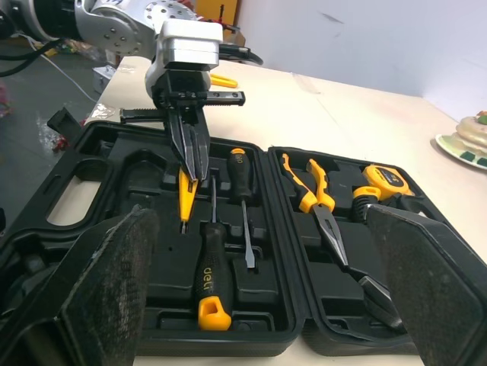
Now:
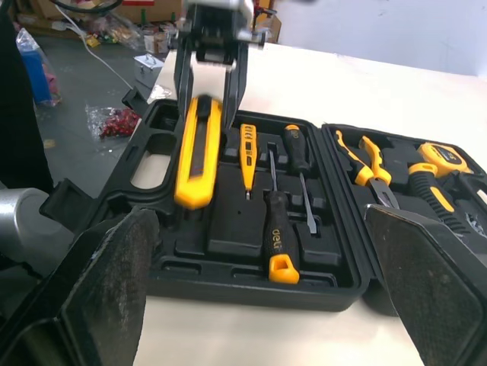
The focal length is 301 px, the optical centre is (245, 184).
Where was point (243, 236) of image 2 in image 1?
[173, 276]
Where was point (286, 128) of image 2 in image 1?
[231, 152]
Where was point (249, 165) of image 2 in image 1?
[189, 191]
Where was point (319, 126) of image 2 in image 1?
[265, 149]
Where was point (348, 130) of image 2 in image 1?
[295, 152]
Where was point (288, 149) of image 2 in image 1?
[232, 174]
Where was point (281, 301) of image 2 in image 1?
[208, 351]
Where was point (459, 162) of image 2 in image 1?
[402, 184]
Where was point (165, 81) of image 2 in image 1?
[110, 98]
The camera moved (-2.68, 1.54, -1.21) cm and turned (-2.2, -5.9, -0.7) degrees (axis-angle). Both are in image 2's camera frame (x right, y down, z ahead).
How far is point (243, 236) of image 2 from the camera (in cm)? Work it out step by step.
Same point in image 1: (173, 276)
Lens distortion: small
Without the rotation = (173, 276) rotated by (2.2, 5.9, 0.7) degrees = (205, 261)
Parallax in x = 205 − 243 = -38 px
Pixels from centre = 205 − 245 = -40 px
Depth = (focal length × move right − pixels from centre × move ahead) ÷ parallax = (301 × (-2.68) − (-40) × (-1.21)) ÷ (-38) = (-806.68 − 48.4) ÷ (-38) = -855.08 ÷ (-38) = 22.5 cm
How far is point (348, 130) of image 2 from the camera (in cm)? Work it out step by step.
Same point in image 1: (295, 152)
Lens distortion: small
Without the rotation = (295, 152) rotated by (2.2, 5.9, 0.7) degrees = (328, 140)
Parallax in x = 328 − 348 = -20 px
Pixels from centre = 328 − 245 = 83 px
Depth = (focal length × move right − pixels from centre × move ahead) ÷ parallax = (301 × (-2.68) − 83 × (-1.21)) ÷ (-20) = (-806.68 − (-100.43)) ÷ (-20) = -706.25 ÷ (-20) = 35.3 cm
